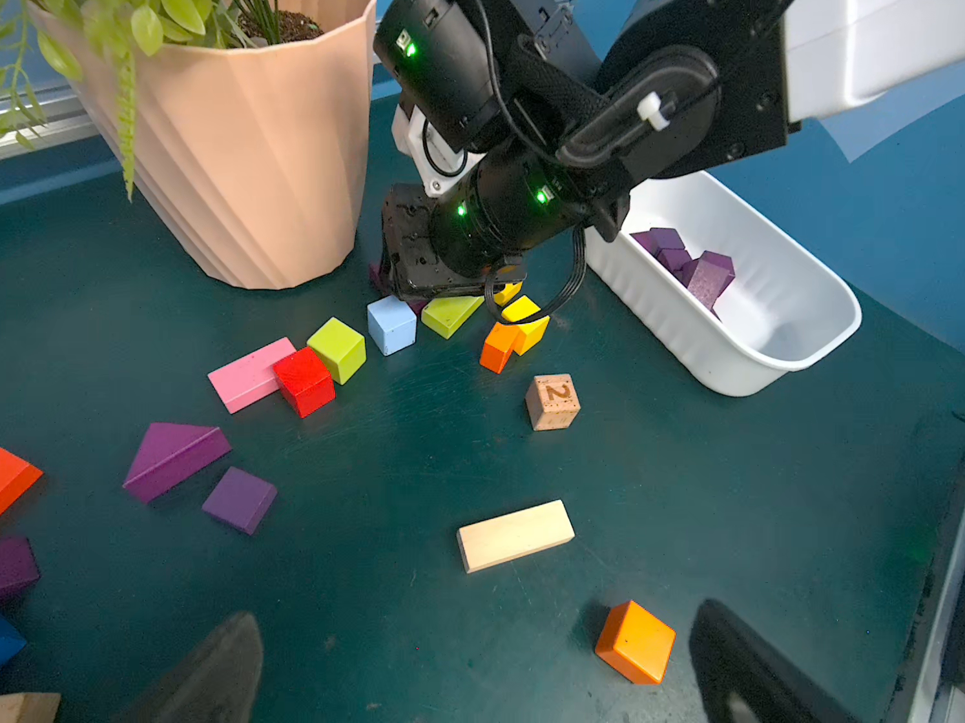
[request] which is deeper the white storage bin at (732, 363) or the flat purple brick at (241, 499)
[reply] The white storage bin
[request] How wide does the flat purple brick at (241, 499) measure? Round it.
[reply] Approx. 3 centimetres
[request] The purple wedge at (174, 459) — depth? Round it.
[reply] Approx. 26 centimetres
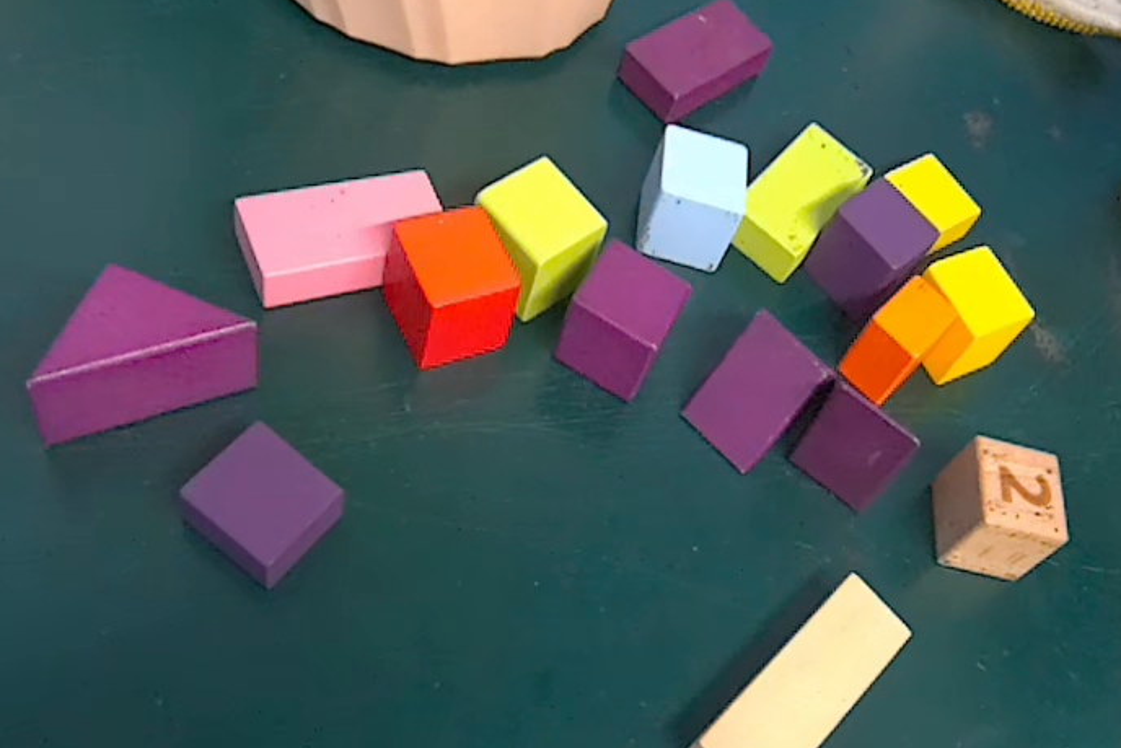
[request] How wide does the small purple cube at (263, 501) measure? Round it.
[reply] Approx. 3 centimetres
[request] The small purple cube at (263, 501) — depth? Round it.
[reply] Approx. 28 centimetres
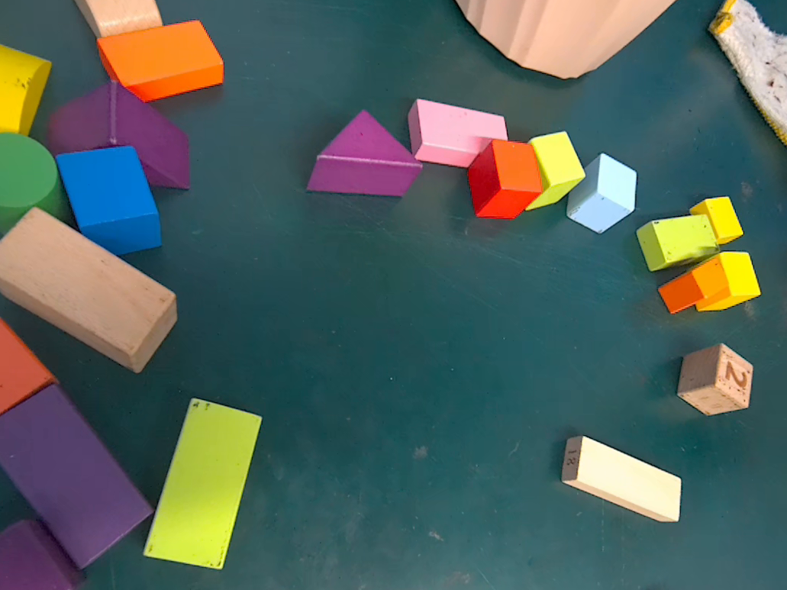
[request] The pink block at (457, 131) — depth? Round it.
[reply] Approx. 30 centimetres
